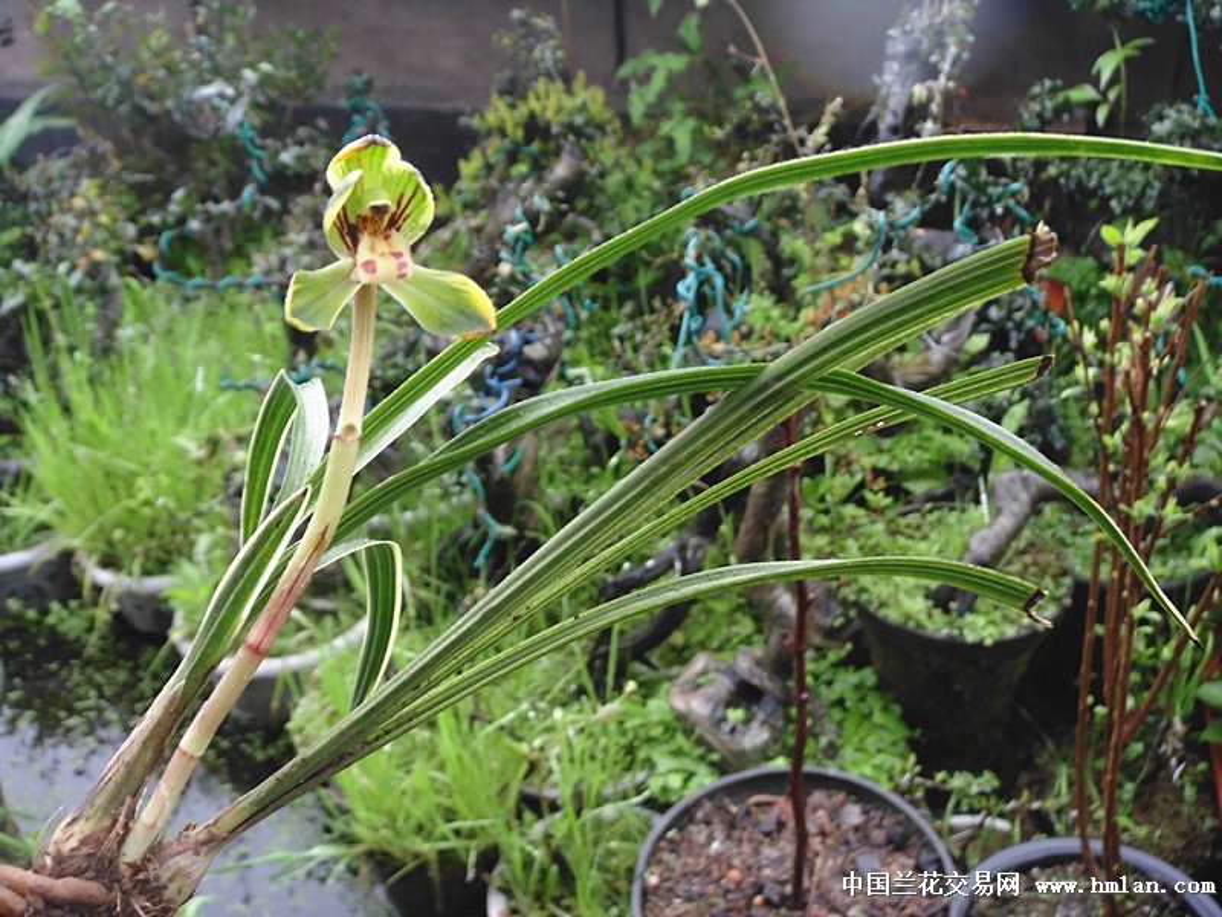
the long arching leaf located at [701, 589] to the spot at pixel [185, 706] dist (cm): 10.6
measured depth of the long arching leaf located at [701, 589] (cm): 30.9
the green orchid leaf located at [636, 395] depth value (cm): 29.4
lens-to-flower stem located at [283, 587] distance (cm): 28.8
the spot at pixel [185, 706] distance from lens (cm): 29.6
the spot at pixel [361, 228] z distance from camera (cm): 26.9
